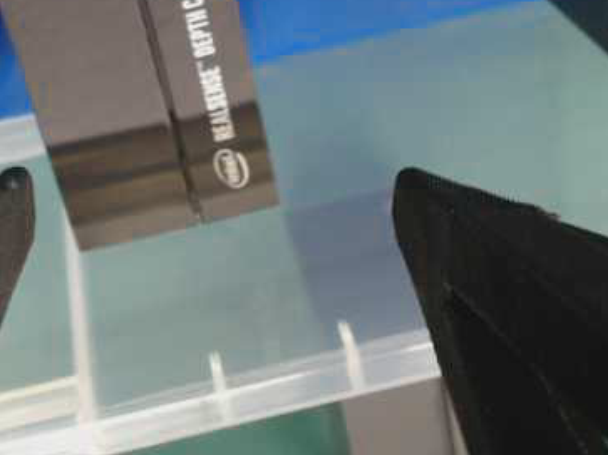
The spot at (x=409, y=201) and the spot at (x=503, y=146): which one is nearer to the camera?
Answer:
spot at (x=409, y=201)
distance camera the spot at (x=300, y=97)
In mm, please. Leave out the unit.
Answer:
341
What's the distance to the spot at (x=598, y=102) from the camera position? In mm, please. Leave out the unit.
Answer:
322
Checking: how far is the spot at (x=287, y=311) from my camera right now? In mm, please. Leave out the unit.
Answer:
259
What's the distance between the spot at (x=193, y=7) and the spot at (x=516, y=126)? In mm, please. Leave out the unit.
Answer:
118
